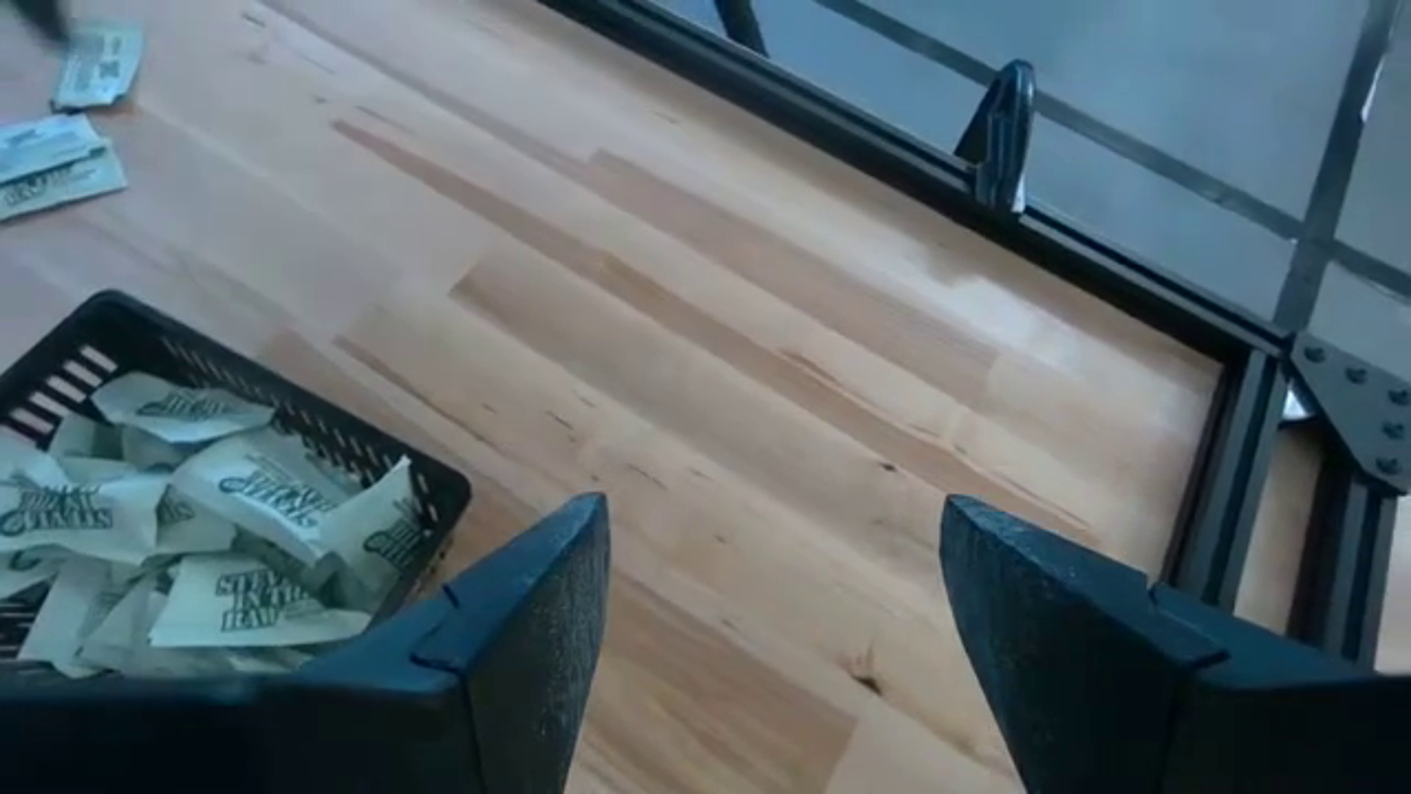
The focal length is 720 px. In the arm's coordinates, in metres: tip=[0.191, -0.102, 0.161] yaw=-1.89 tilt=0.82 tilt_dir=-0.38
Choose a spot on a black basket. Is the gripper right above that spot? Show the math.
Black basket: at (115, 338)
Going straight down, the gripper lands at: (716, 655)
Offset right in the image ≈ -0.220 m
Offset up in the image ≈ 0.099 m
Image right, in the arm's axes = (cos(yaw), sin(yaw)) = (cos(-1.89), sin(-1.89)) = (-0.314, -0.949)
Image up, in the arm's axes = (-sin(yaw), cos(yaw)) = (0.949, -0.314)
Move = offset right · image right + offset up · image up = -0.220 · (-0.314, -0.949) + 0.099 · (0.949, -0.314) = (0.163, 0.178) m
Goal = tip + move = (0.191, -0.102) + (0.163, 0.178) = (0.354, 0.076) m
Length of the move = √(0.163² + 0.178²) = 0.241 m
Lined up (within 0.02 m)? 0.241 ≥ 0.02, so no
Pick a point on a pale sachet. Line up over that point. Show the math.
Pale sachet: at (237, 607)
Going straight down, the gripper lands at: (716, 655)
Offset right in the image ≈ -0.153 m
Offset up in the image ≈ 0.006 m
Image right, in the arm's axes = (cos(yaw), sin(yaw)) = (cos(-1.89), sin(-1.89)) = (-0.314, -0.949)
Image up, in the arm's axes = (-sin(yaw), cos(yaw)) = (0.949, -0.314)
Move = offset right · image right + offset up · image up = -0.153 · (-0.314, -0.949) + 0.006 · (0.949, -0.314) = (0.054, 0.143) m
Goal = tip + move = (0.191, -0.102) + (0.054, 0.143) = (0.245, 0.041) m
Length of the move = √(0.054² + 0.143²) = 0.153 m
Lined up to begin with (within 0.02 m)? 0.153 ≥ 0.02, so no
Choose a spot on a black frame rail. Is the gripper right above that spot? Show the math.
Black frame rail: at (1275, 360)
Going straight down, the gripper lands at: (716, 655)
Offset right in the image ≈ 0.265 m
Offset up in the image ≈ 0.133 m
Image right, in the arm's axes = (cos(yaw), sin(yaw)) = (cos(-1.89), sin(-1.89)) = (-0.314, -0.949)
Image up, in the arm's axes = (-sin(yaw), cos(yaw)) = (0.949, -0.314)
Move = offset right · image right + offset up · image up = 0.265 · (-0.314, -0.949) + 0.133 · (0.949, -0.314) = (0.043, -0.293) m
Goal = tip + move = (0.191, -0.102) + (0.043, -0.293) = (0.234, -0.395) m
Length of the move = √(0.043² + (-0.293)²) = 0.296 m
Lined up (within 0.02 m)? 0.296 ≥ 0.02, so no
